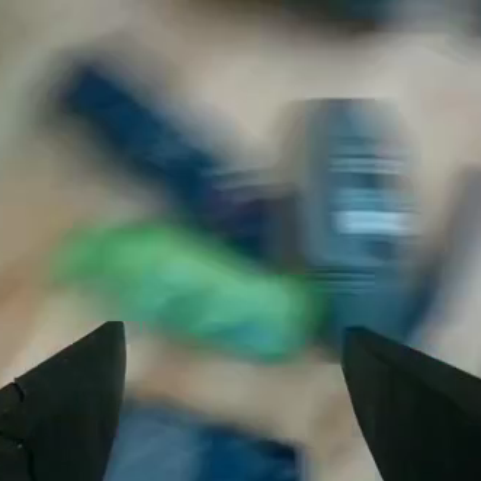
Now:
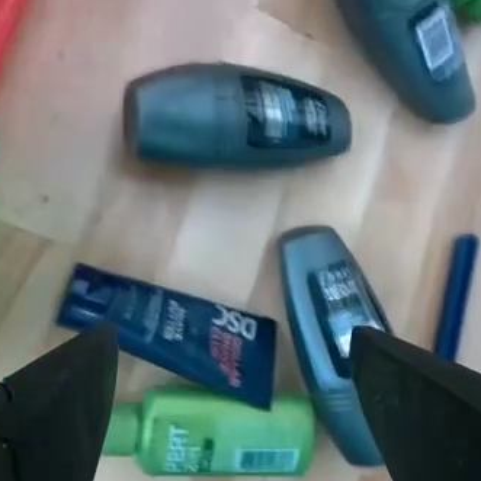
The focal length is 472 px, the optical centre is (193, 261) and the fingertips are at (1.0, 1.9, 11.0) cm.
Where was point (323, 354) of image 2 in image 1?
[329, 227]
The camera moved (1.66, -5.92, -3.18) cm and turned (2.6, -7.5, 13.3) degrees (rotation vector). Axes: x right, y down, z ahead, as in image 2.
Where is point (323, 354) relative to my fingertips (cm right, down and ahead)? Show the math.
Same point in image 1: (329, 227)
Lens distortion: small
Without the rotation = (329, 227) rotated by (-2.6, 7.5, -13.3) degrees = (388, 208)
Parallax in y = 208 - 354 = -146 px
Pixels from centre = 208 - 261 = -53 px
Depth = (focal length * move down - pixels from centre * move ahead) / parallax = (472 * (-5.92) - (-53) * (-3.18)) / (-146) = (-2794.24 - 168.54) / (-146) = -2962.78 / (-146) = 20.3 cm
Right of the camera = (x - centre x) * depth / focal length = (323 - 193) * 20.3 / 472 = 5.6 cm
Down from the camera = (y - centre y) * depth / focal length = (354 - 261) * 20.3 / 472 = 4.0 cm
Offset = (right, down, depth) - fingertips = (5.6, 4.0, 20.3) - (1.0, 1.9, 11.0) = (4.6, 2.1, 9.3) cm
Between the fingers? no
